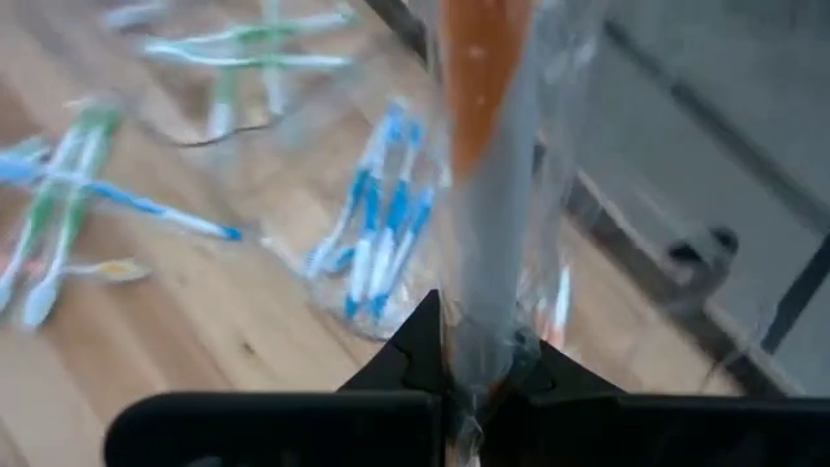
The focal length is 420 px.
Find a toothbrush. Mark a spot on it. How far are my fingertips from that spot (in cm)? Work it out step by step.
Where the fingertips would meet: at (455, 307), depth: about 10.9 cm
Toothbrush: at (396, 213), depth: about 37.2 cm
Forward = object depth - fingertip depth = 37.2 - 10.9 = 26.3 cm
Right of the fingertips: about -2.7 cm
Down from the fingertips: about -3.8 cm
Straight-line distance = sqrt(forward^2 + right^2 + down^2) = sqrt(26.3^2 + (-2.7)^2 + (-3.8)^2) = 26.7 cm
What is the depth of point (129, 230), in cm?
33.5
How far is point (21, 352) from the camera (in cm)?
29.5
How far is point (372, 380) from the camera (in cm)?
6.2
